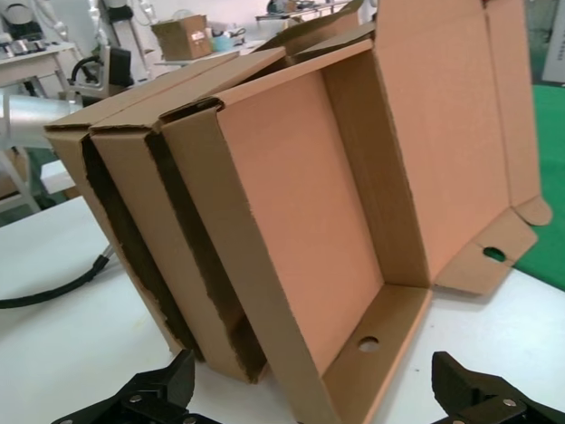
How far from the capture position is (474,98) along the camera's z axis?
1.210 feet

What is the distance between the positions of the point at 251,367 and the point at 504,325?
0.769 feet

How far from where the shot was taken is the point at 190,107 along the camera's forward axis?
0.179 meters

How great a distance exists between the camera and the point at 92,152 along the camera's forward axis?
22.0 cm

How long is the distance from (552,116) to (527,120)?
34.1 centimetres

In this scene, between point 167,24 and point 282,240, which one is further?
point 167,24

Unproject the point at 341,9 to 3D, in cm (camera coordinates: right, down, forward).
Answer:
(7.8, -26.8, 46.6)

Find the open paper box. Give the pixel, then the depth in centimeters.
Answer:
[301,229], 28.2 centimeters

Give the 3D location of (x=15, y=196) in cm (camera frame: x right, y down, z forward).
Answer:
(-120.8, -7.2, 159.9)

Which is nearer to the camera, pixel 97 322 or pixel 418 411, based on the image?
pixel 418 411

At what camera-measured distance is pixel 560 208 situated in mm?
443

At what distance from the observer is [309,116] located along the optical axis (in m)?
0.292

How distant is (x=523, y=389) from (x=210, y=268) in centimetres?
25.8

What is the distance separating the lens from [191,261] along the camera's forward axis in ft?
0.769

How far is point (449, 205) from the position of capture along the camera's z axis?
1.204 ft

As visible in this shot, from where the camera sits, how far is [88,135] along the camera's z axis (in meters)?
0.213

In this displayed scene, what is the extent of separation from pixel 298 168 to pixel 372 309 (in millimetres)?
169
